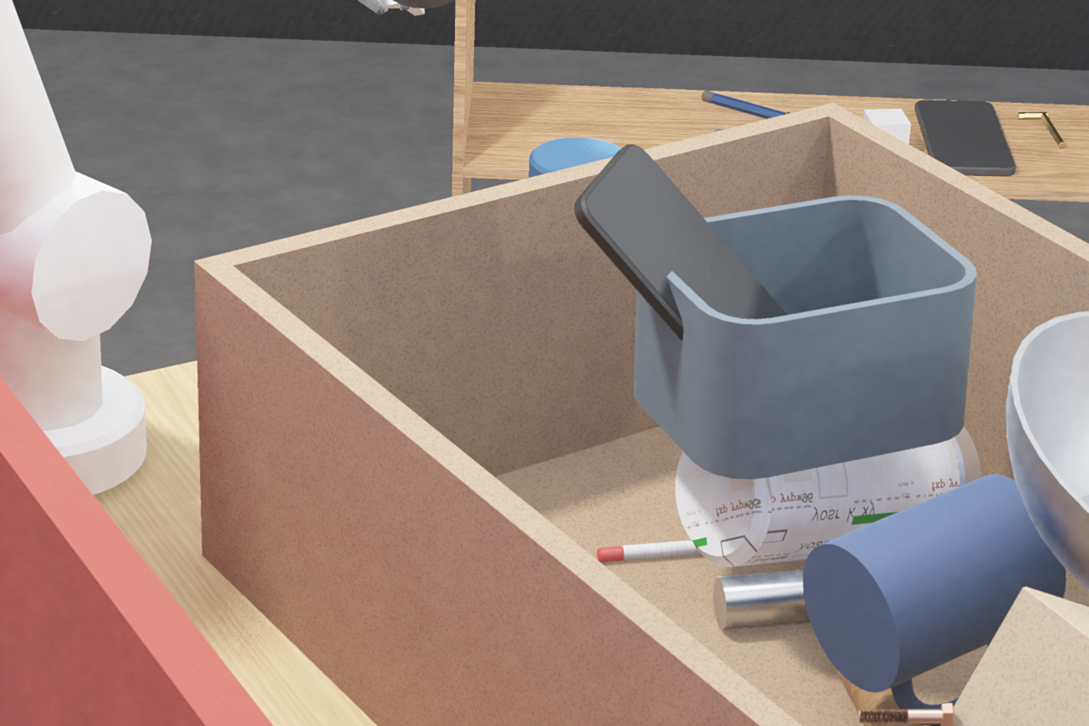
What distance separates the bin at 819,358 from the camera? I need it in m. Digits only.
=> 1.39
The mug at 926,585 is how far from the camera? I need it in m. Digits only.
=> 1.31
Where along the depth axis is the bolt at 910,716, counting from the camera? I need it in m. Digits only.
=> 1.21
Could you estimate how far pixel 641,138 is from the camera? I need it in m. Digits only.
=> 2.59
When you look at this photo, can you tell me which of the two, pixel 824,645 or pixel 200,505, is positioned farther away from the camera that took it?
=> pixel 200,505
